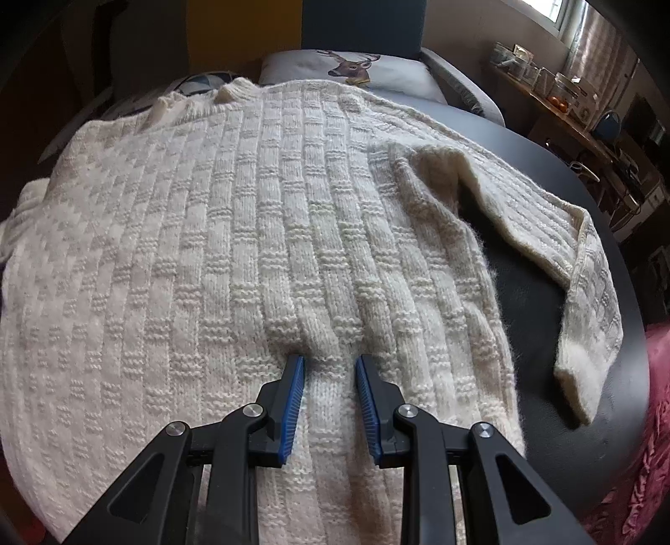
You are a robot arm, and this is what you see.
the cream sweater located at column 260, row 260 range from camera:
13.3 centimeters
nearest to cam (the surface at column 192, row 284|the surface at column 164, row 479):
the surface at column 164, row 479
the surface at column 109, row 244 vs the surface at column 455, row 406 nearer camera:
the surface at column 455, row 406
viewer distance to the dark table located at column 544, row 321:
13.8 centimeters
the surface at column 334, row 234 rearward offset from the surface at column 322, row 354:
2.4 centimeters
